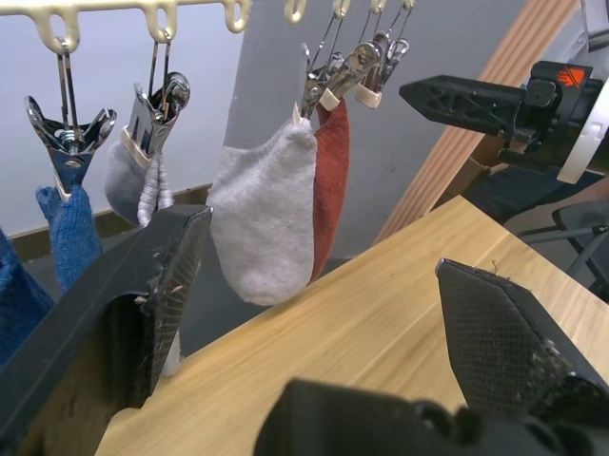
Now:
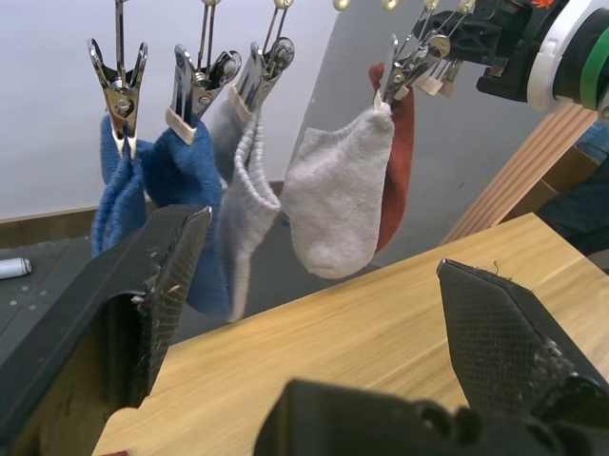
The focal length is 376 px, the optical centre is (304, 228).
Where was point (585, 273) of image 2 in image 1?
[512, 248]
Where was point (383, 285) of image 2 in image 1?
[322, 297]
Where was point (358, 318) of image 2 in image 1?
[300, 339]
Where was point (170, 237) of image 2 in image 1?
on the gripper
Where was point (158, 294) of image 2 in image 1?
on the gripper
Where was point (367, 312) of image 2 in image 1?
[309, 329]
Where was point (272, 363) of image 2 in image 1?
[213, 408]
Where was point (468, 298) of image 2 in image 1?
on the gripper
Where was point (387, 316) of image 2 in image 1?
[330, 331]
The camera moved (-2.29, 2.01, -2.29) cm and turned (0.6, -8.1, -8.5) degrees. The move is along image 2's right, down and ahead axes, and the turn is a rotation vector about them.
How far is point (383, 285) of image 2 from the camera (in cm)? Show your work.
Match in image 1: (322, 297)
Lens distortion: small
With the camera's turn undone = (322, 297) rotated by (-0.6, 8.1, 8.5) degrees = (365, 308)
Parallax in y = 308 - 285 = 23 px
Pixels from centre = 308 - 228 = 80 px
Depth = (focal length * move down - pixels from centre * move ahead) / parallax = (376 * 2.01 - 80 * (-2.29)) / 23 = (755.76 - (-183.2)) / 23 = 938.96 / 23 = 40.8 cm
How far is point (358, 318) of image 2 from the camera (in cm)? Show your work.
Match in image 1: (300, 339)
Lens distortion: small
With the camera's turn undone = (300, 339) rotated by (-0.6, 8.1, 8.5) degrees = (336, 346)
Parallax in y = 346 - 318 = 28 px
Pixels from centre = 346 - 228 = 118 px
Depth = (focal length * move down - pixels from centre * move ahead) / parallax = (376 * 2.01 - 118 * (-2.29)) / 28 = (755.76 - (-270.22)) / 28 = 1025.98 / 28 = 36.6 cm
